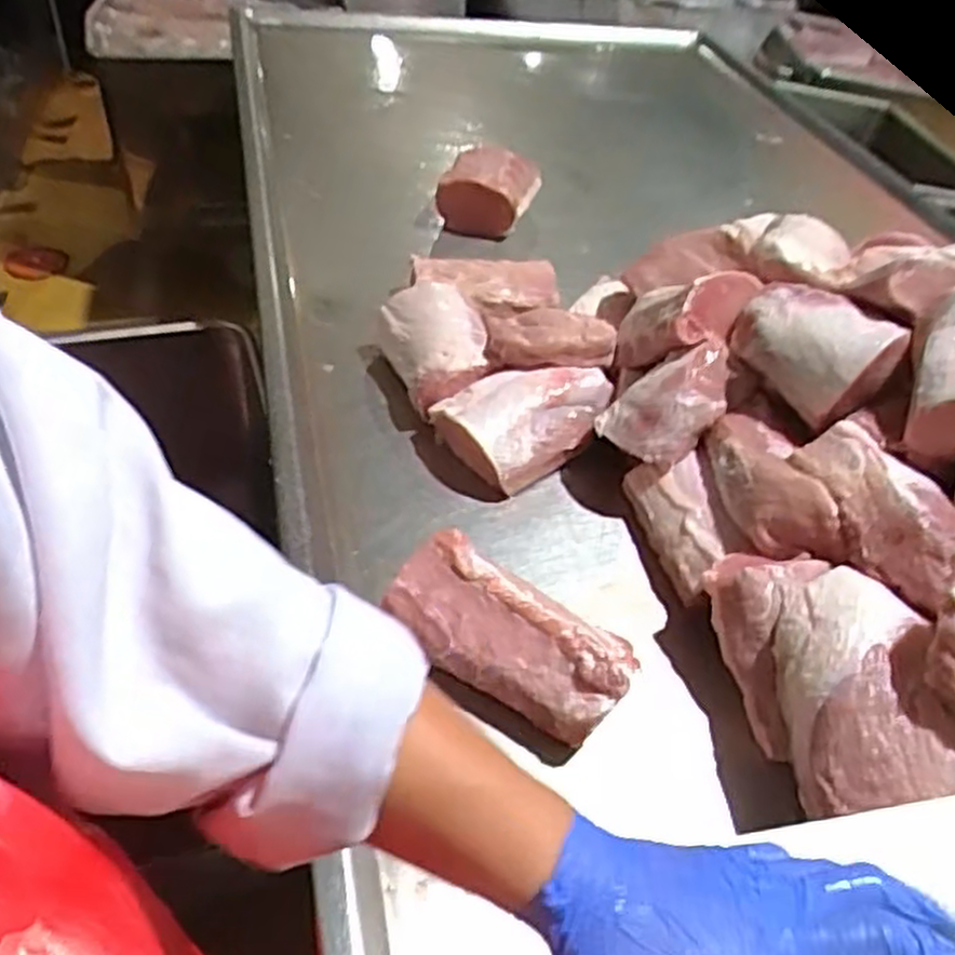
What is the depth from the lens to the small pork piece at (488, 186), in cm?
123.8
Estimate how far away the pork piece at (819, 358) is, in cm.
78.6
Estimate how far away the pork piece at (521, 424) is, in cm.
87.5
